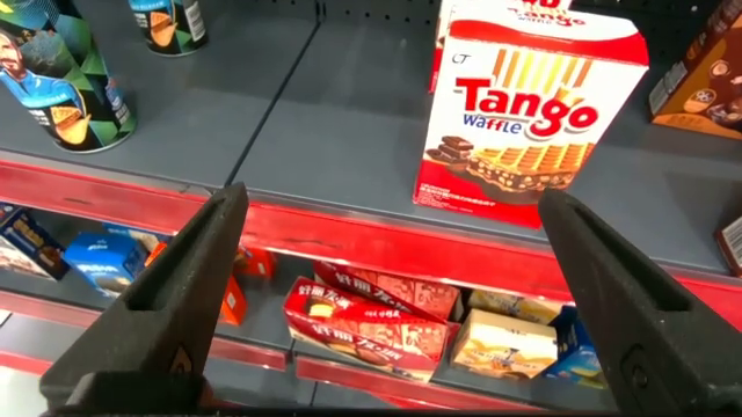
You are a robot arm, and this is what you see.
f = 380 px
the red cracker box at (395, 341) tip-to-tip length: 0.245 m.
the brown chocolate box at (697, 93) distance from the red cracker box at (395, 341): 0.455 m.
